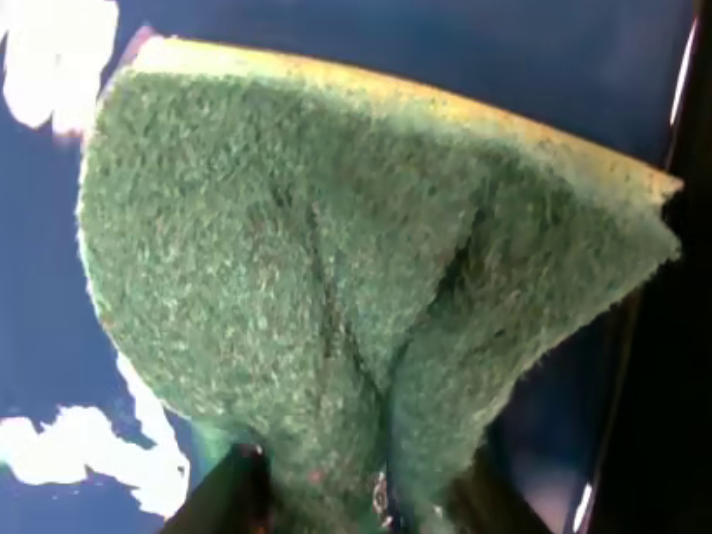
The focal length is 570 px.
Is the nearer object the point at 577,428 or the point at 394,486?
the point at 394,486

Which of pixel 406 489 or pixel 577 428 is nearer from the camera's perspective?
pixel 406 489

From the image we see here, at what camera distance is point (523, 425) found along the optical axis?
0.101 meters

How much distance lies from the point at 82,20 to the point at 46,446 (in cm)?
7.2

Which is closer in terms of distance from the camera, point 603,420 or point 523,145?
point 523,145

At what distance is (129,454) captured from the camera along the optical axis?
0.331 feet

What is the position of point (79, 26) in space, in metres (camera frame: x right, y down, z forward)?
(-0.041, -0.035, 0.082)

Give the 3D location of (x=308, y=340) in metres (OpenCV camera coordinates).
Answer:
(-0.006, 0.009, 0.070)

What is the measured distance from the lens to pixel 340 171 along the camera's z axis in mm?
65

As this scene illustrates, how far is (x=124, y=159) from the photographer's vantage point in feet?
0.219

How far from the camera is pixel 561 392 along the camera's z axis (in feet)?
0.326

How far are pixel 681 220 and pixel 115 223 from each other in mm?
80

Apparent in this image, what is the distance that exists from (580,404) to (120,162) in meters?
0.084

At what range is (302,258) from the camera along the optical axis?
0.223 feet

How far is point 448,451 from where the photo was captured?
0.072 meters

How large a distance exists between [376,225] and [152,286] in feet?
0.095

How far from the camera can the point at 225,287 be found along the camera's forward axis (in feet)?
0.226

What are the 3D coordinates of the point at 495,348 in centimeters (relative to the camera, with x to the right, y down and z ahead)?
(1.7, 1.0, 6.8)

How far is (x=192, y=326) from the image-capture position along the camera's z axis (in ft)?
0.234

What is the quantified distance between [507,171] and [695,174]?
0.039 m
